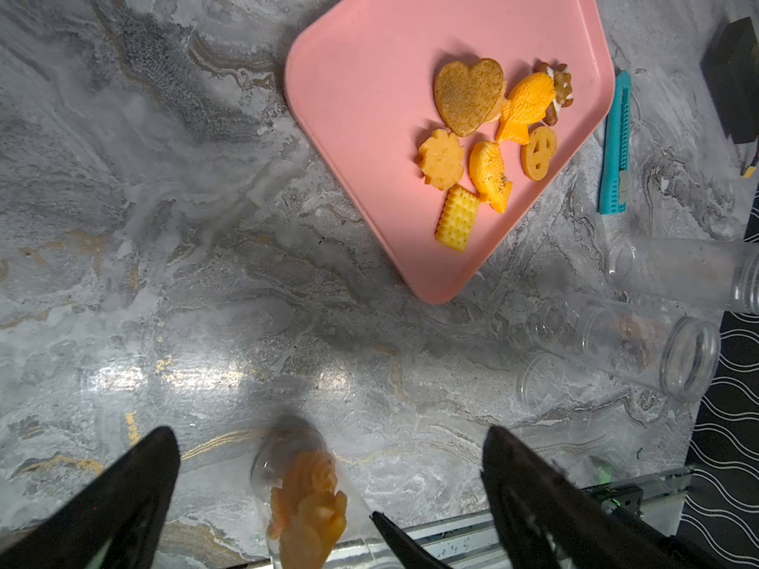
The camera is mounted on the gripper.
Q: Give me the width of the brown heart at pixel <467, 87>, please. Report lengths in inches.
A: 1.9
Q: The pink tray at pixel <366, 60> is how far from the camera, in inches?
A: 9.0
